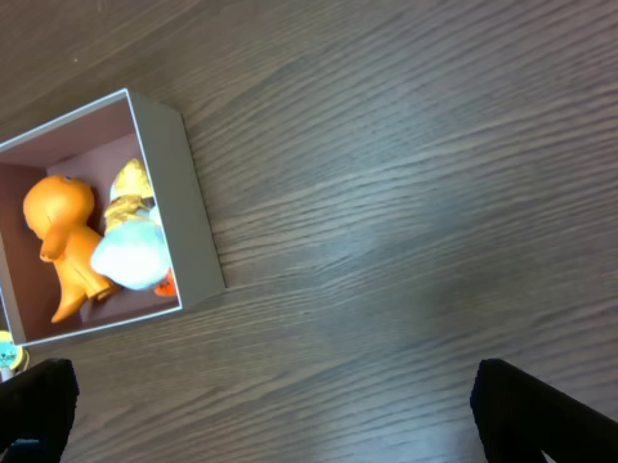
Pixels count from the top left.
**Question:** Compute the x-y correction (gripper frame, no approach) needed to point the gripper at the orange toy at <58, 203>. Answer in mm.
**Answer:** 213 left and 79 down

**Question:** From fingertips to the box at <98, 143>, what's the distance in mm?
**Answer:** 425

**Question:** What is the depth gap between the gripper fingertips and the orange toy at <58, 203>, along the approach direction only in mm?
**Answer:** 319

